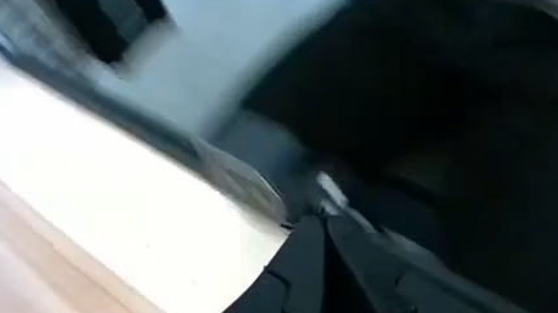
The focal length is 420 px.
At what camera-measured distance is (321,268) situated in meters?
0.075

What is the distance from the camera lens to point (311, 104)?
480 mm

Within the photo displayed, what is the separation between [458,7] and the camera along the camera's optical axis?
0.463 meters

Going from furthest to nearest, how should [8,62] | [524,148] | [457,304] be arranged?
[524,148], [8,62], [457,304]

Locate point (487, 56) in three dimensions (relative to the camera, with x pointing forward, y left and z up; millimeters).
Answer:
(441, -221, 107)

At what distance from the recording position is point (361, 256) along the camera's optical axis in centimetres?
8.0

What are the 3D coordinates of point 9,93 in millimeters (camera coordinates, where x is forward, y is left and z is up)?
(337, 217, 50)

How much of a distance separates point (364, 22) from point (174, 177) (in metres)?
0.338

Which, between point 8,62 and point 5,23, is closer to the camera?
point 8,62

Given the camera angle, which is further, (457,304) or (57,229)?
(57,229)

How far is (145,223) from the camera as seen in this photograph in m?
0.240

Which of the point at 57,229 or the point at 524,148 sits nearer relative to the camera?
the point at 57,229

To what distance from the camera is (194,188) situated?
0.804 ft

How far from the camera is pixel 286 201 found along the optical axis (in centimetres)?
17.7

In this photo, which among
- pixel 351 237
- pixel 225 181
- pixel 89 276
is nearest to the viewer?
pixel 351 237

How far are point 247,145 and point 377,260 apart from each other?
113 millimetres

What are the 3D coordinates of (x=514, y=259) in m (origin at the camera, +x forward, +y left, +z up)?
(0.374, -0.214, -0.093)

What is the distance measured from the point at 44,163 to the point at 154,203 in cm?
9.7

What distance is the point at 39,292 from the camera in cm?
23.1

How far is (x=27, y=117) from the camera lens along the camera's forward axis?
31.7 cm

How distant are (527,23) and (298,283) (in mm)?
469

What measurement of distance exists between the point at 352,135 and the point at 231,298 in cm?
31.4

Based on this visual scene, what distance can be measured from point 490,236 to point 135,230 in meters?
0.329
